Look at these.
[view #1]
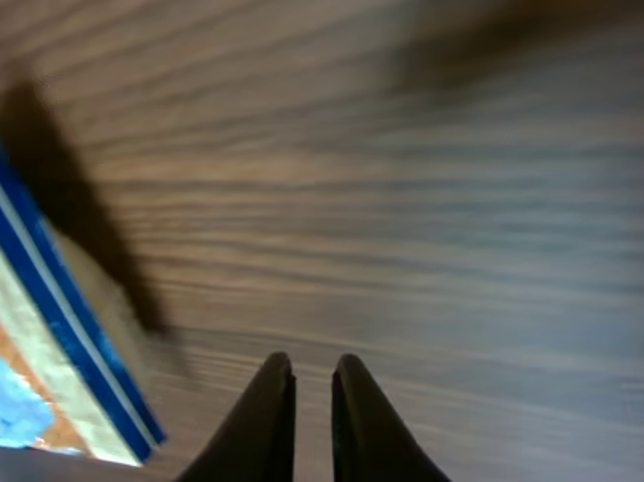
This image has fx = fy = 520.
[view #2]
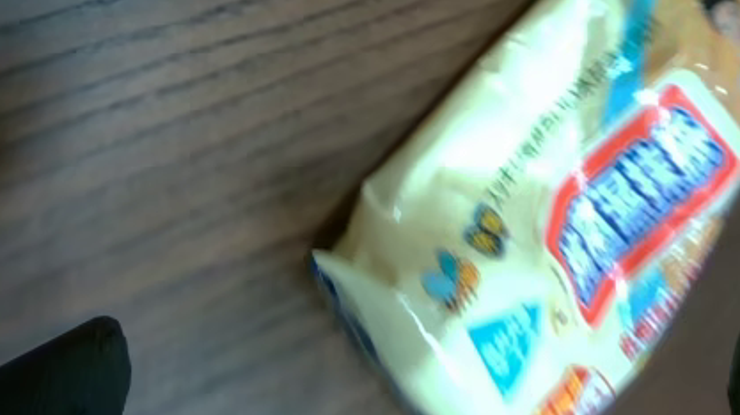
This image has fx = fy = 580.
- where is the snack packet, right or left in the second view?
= right
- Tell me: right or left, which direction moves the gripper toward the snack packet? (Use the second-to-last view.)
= left
